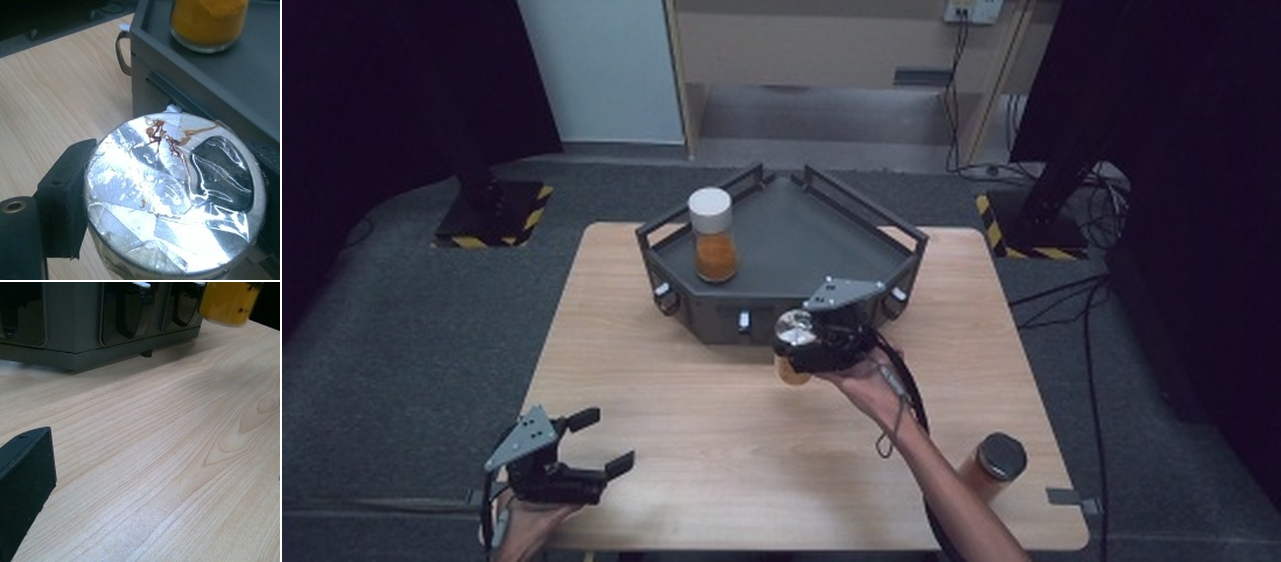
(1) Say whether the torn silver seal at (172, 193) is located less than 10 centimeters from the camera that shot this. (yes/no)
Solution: yes
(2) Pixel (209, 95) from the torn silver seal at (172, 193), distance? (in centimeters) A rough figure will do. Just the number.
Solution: 13
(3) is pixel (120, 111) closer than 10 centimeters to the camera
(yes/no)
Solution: no
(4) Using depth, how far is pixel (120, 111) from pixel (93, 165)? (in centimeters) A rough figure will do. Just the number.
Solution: 28
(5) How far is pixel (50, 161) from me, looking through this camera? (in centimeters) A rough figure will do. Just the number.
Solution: 30
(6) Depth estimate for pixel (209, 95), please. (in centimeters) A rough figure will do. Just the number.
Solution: 18
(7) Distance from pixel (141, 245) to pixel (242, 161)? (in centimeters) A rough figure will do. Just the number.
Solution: 4
